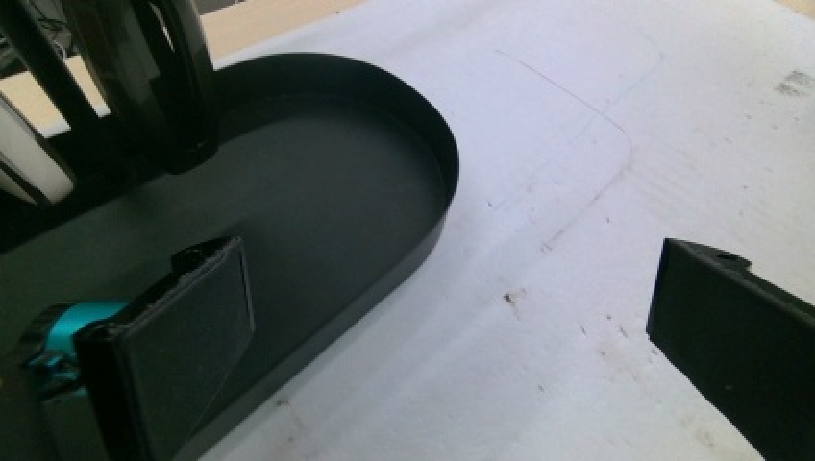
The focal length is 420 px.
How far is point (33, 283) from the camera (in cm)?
18.2
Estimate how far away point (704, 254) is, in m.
0.082
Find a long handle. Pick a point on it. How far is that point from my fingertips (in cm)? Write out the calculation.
Where the fingertips would meet: at (443, 258), depth ≈ 11.4 cm
Long handle: at (148, 64), depth ≈ 14.1 cm
Forward = object depth - fingertip depth = 14.1 - 11.4 = 2.7 cm
Right of the fingertips ≈ -9.8 cm
Down from the fingertips ≈ -6.4 cm
Distance = √(forward² + right² + down²) = √(2.7² + (-9.8)² + (-6.4)²) = 12.0 cm
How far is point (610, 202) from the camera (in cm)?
25.3
